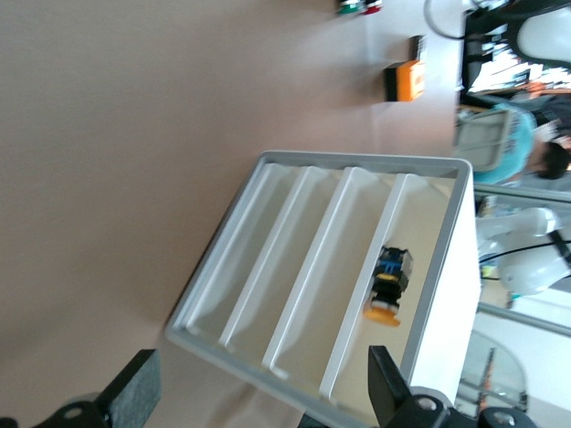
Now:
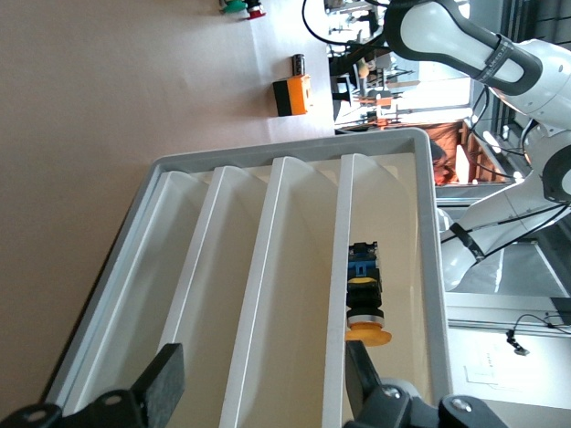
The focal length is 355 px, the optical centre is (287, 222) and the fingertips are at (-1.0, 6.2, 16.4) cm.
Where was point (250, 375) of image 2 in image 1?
[294, 325]
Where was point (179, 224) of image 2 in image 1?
[273, 202]
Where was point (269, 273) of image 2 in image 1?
[323, 255]
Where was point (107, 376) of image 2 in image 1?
[209, 306]
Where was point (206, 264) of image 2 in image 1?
[285, 237]
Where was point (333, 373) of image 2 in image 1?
[342, 336]
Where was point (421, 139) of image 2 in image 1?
[464, 171]
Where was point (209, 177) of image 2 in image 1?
[298, 171]
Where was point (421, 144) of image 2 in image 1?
[461, 176]
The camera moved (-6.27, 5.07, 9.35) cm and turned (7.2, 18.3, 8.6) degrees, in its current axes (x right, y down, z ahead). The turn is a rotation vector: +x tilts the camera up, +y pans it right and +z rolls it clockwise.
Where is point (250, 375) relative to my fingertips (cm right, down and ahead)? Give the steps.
Match in image 1: (294, 325)
Lens distortion: small
Corrected for the turn = (294, 325) rotated by (-7.2, -18.3, -8.6) degrees = (196, 387)
Shift in x = 196 − 250 = -54 px
Pixels from centre = 196 − 287 = -91 px
Depth = (focal length × move right − pixels from centre × move ahead) ÷ shift = (355 × (-6.27) − (-91) × 9.35) ÷ (-54) = (-2225.85 − (-850.85)) ÷ (-54) = -1375 ÷ (-54) = 25.5 cm
Right of the camera ≈ -2.7 cm
Down from the camera ≈ 11.2 cm
From the fingertips = (right, down, depth) − fingertips = (-2.7, 11.2, 25.5) − (-1.0, 6.2, 16.4) = (-1.7, 5.0, 9.1) cm
If I closed now, would that point be between the fingertips? no
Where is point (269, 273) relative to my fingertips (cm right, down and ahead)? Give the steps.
Match in image 1: (323, 255)
Lens distortion: small
Corrected for the turn = (323, 255) rotated by (-7.2, -18.3, -8.6) degrees = (216, 305)
Shift in x = 216 − 269 = -53 px
Pixels from centre = 216 − 287 = -71 px
Depth = (focal length × move right − pixels from centre × move ahead) ÷ shift = (355 × (-6.27) − (-71) × 9.35) ÷ (-53) = (-2225.85 − (-663.85)) ÷ (-53) = -1562 ÷ (-53) = 29.5 cm
Right of the camera = (x − centre x) × depth ÷ focal length = (269 − 287) × 29.5 ÷ 355 = -1.5 cm
Down from the camera = (y − centre y) × depth ÷ focal length = (273 − 222) × 29.5 ÷ 355 = 4.2 cm
From the fingertips = (right, down, depth) − fingertips = (-1.5, 4.2, 29.5) − (-1.0, 6.2, 16.4) = (-0.5, -2.0, 13.1) cm
If I closed now, would that point be between the fingertips? no
